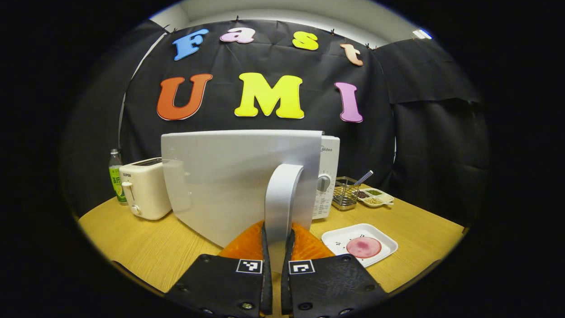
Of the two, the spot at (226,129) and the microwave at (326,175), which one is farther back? The spot at (226,129)
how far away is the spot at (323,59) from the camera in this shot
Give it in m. ~0.693 meters
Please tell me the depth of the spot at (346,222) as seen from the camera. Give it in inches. ~12.8 inches
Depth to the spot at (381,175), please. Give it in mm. ~838 millimeters
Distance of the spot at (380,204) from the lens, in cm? ~39.4 centimeters
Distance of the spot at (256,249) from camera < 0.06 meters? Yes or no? No
